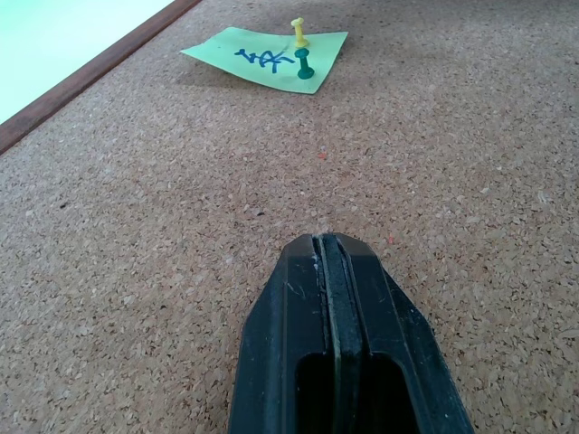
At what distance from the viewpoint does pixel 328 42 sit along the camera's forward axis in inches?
7.43

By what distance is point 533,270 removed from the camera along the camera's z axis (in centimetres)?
9.7

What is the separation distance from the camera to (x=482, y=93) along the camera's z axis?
0.148m

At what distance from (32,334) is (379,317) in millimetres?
103

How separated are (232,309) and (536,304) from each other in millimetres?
82

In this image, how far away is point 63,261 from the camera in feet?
0.395

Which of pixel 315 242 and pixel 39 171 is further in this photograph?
pixel 39 171

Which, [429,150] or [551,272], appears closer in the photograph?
[551,272]

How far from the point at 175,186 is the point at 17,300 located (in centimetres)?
6.3

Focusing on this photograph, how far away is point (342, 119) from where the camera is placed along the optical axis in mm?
149

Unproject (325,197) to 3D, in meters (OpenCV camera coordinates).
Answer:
(0.012, -0.008, 0.124)

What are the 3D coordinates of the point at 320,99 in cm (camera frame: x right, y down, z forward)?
(1.4, -5.4, 15.9)

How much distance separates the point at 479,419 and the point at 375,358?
40mm

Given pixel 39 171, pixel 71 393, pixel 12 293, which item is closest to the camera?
pixel 71 393

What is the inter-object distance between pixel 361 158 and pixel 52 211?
0.120 m

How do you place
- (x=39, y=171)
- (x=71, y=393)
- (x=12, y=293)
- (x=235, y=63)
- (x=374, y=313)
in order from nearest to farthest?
(x=374, y=313)
(x=71, y=393)
(x=12, y=293)
(x=39, y=171)
(x=235, y=63)

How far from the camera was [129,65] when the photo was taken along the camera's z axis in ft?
0.669

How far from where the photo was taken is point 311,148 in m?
0.140

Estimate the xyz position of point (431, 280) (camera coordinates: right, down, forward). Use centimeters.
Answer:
(4.0, 1.7, 10.0)

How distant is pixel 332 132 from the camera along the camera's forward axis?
0.145 meters

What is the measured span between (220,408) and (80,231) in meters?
0.084

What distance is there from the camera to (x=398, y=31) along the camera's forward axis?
189mm

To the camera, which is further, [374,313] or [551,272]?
[551,272]
